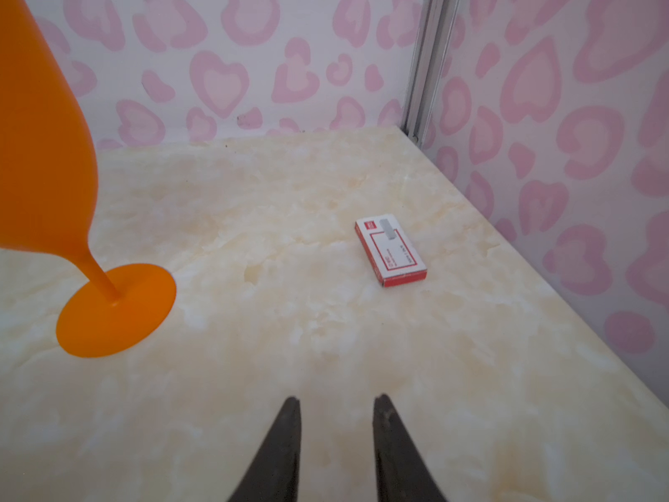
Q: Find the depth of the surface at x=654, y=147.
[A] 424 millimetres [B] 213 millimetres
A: [B]
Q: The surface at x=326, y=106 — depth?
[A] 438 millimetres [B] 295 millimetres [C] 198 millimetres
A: [A]
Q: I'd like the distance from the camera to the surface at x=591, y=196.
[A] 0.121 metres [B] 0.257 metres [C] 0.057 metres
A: [B]
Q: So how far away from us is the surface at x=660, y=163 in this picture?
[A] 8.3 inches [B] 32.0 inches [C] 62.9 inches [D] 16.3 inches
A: [A]
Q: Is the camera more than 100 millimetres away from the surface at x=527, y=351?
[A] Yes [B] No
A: [A]
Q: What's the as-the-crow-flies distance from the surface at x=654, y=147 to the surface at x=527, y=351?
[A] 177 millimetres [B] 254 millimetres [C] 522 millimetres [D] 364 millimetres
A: [A]
